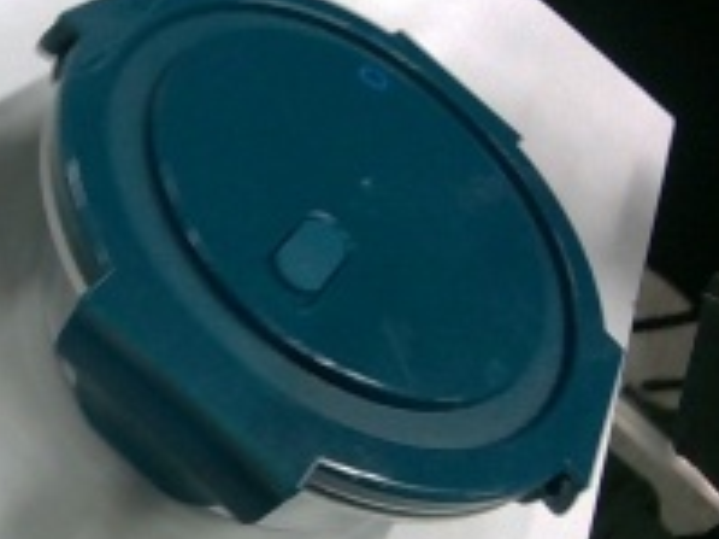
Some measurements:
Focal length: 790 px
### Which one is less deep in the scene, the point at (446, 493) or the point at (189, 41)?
the point at (446, 493)

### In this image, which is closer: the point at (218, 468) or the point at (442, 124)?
the point at (218, 468)

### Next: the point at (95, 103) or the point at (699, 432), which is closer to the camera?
the point at (699, 432)

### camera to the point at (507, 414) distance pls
17.4 cm

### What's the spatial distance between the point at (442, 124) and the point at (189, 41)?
7.5 cm

